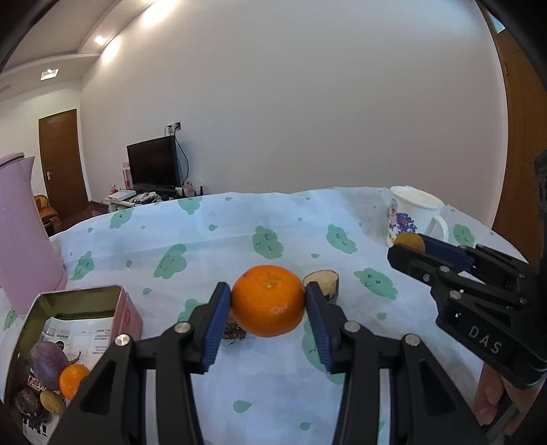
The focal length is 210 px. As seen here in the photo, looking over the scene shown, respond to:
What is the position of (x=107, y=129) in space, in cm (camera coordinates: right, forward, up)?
(-215.3, 192.1, 141.3)

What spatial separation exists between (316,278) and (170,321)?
0.159m

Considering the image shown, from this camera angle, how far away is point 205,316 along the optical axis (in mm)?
84

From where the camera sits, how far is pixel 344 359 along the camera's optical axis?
6.2 centimetres

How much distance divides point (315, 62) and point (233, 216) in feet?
3.918

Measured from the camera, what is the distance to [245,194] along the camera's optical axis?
35.6 cm

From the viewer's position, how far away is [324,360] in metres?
0.069

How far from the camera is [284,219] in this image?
0.343 m

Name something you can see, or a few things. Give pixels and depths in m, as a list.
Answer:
- white mug [410, 214]: 0.256 m
- cloud-print tablecloth [212, 246]: 0.307 m
- dark wrinkled fruit [234, 331]: 0.164 m

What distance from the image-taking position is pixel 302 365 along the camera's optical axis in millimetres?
151

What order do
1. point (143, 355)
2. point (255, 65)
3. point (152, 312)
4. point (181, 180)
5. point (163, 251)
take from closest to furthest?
point (143, 355) < point (152, 312) < point (163, 251) < point (255, 65) < point (181, 180)

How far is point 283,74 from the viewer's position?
101.4 cm

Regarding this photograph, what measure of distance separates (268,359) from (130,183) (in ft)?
8.087

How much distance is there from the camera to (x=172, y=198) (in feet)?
4.979

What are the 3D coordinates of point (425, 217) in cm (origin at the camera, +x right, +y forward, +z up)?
(23.2, 24.4, 2.5)

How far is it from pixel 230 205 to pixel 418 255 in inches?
11.21

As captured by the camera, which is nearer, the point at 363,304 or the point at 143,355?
the point at 143,355

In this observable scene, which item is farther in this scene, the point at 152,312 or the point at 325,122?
the point at 325,122
